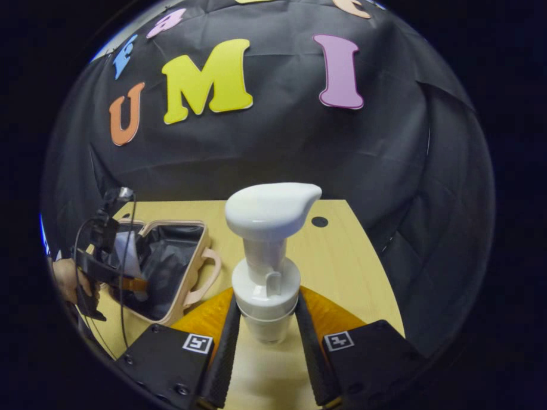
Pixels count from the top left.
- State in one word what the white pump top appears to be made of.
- plastic
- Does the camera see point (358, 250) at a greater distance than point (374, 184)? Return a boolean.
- false
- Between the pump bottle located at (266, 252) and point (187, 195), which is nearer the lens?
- the pump bottle located at (266, 252)
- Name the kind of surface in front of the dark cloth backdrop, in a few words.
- a light wooden table
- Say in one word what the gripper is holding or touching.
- bottle
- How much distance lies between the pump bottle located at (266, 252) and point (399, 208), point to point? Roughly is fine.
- 0.95 m
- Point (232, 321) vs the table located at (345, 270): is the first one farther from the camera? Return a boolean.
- false
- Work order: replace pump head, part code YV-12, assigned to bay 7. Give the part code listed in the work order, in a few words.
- YV-12
